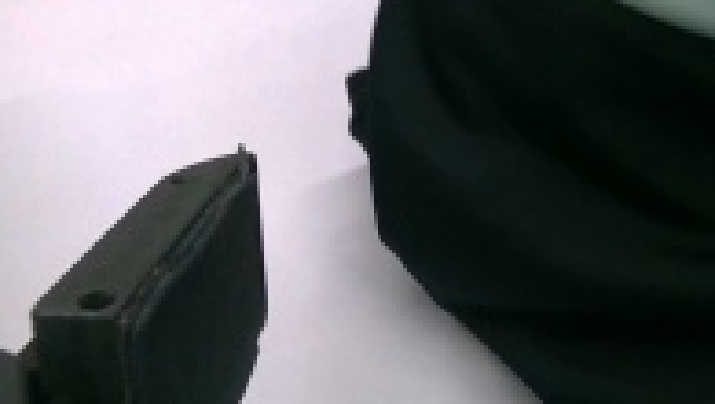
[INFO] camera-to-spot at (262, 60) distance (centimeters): 31.3
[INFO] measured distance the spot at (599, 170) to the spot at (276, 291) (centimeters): 10.6
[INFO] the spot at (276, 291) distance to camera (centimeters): 23.7
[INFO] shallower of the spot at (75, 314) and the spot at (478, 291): spot at (75, 314)
